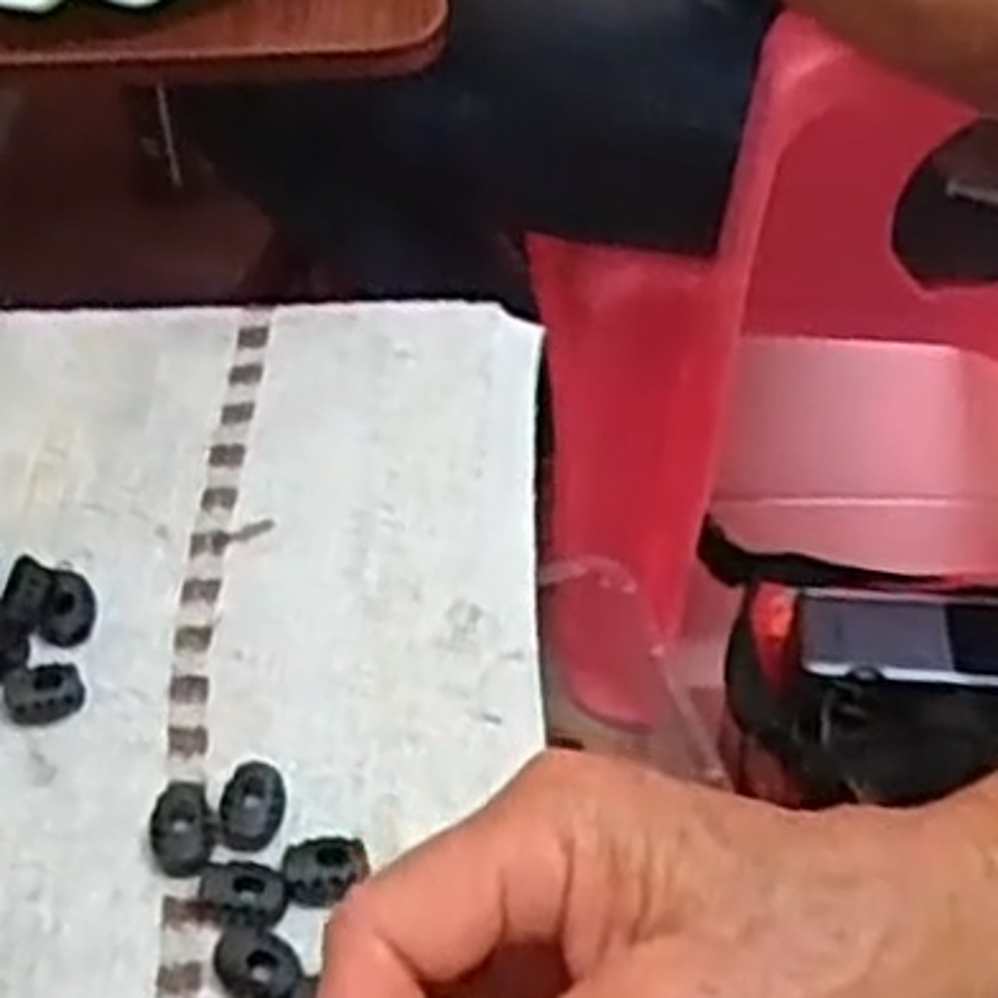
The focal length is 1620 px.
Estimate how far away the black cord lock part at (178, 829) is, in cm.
42.7
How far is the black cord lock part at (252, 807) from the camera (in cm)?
42.7
